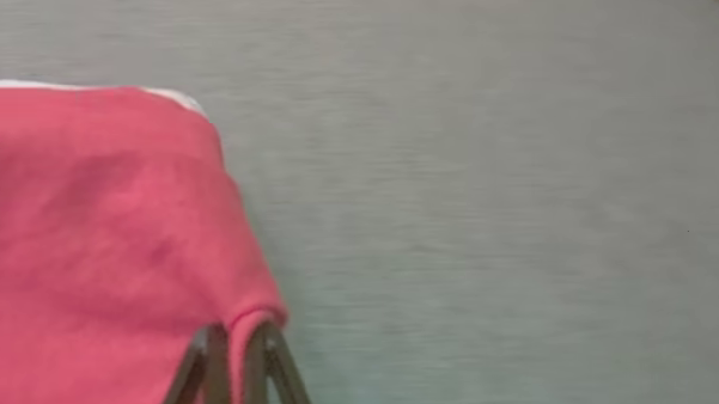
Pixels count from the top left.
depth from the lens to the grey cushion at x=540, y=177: 0.22 m
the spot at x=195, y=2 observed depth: 0.26 m
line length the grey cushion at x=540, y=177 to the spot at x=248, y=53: 0.12 m
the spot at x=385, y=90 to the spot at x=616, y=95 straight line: 0.09 m
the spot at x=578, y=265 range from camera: 0.20 m
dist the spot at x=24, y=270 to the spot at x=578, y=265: 0.16 m
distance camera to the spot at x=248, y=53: 0.24 m
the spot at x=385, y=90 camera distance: 0.24 m
